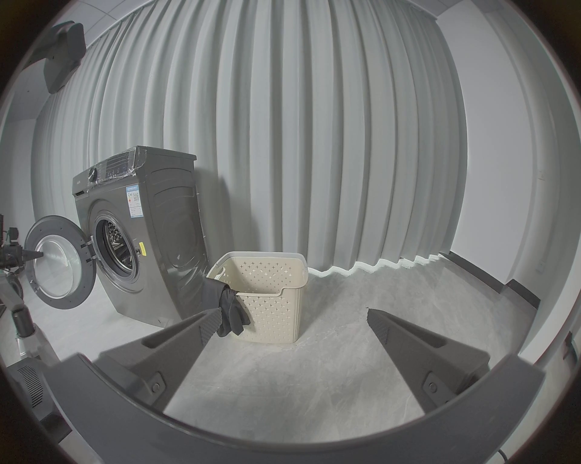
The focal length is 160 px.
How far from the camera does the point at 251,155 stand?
90.4 cm

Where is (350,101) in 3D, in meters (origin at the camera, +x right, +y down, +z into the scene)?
(0.381, -0.835, 0.793)

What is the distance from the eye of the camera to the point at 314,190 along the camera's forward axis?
994mm

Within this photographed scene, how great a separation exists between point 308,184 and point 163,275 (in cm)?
90.7

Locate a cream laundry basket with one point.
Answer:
[277,291]

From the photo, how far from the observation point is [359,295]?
0.929 meters

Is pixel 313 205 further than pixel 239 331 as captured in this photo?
Yes

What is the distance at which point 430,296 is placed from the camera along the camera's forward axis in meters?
0.821

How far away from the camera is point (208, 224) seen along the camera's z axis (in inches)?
38.23

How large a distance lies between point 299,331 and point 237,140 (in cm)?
111.8

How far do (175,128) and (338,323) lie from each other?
59.77 inches

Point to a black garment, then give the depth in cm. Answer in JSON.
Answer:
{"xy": [227, 298], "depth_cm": 49.8}

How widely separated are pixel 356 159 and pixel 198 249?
1101 millimetres

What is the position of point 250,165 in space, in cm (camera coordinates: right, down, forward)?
(-26.1, -41.5, 93.3)

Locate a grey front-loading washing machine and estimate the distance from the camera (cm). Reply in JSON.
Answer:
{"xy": [163, 200], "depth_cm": 50.6}

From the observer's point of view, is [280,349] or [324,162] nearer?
[280,349]

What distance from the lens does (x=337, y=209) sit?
3.419ft

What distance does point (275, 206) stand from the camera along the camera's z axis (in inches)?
38.94

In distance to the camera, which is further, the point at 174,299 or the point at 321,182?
the point at 321,182

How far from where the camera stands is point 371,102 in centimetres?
79.2

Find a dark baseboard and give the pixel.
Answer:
[490, 281]
